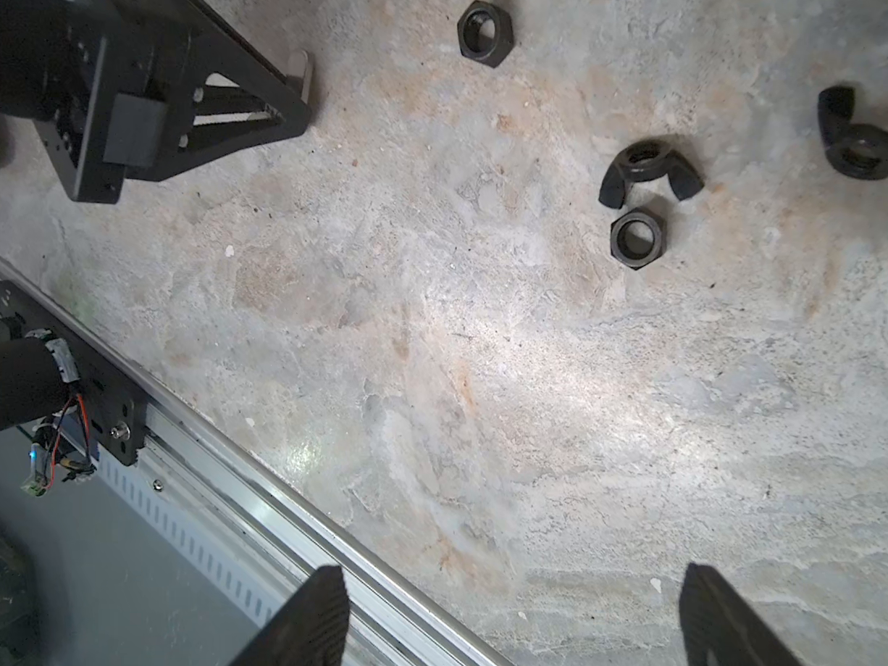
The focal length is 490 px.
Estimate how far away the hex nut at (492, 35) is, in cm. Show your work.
Physical size ≈ 2.6 cm
Edges: (458, 22), (514, 44)
Apparent size = √((514 - 458)² + (44 - 22)²) = 60 px
Distance = focal length · physical size / apparent size = 490 · 2.6 / 60 = 21.2 cm
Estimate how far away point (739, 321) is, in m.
0.193
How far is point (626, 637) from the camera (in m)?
0.245
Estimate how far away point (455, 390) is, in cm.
25.8
